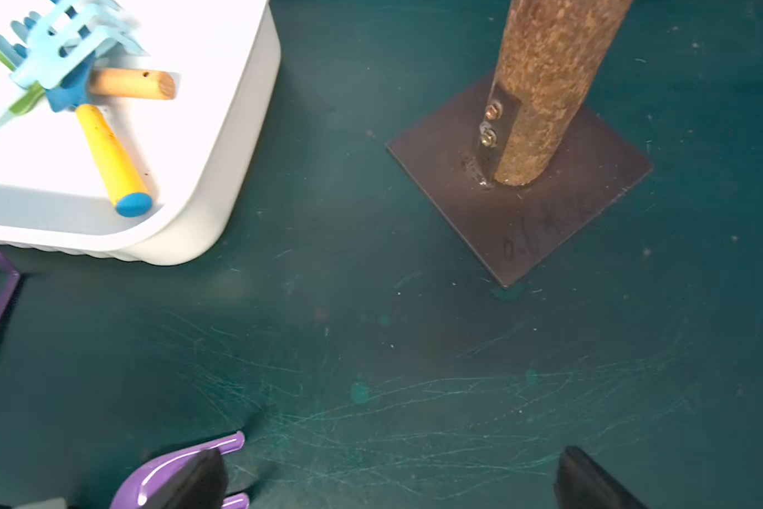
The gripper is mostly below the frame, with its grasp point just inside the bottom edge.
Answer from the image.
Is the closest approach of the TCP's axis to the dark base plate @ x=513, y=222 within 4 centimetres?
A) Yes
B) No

B

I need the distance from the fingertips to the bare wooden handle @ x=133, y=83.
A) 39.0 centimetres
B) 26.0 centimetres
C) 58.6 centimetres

A

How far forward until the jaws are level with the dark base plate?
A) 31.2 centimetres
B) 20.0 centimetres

B

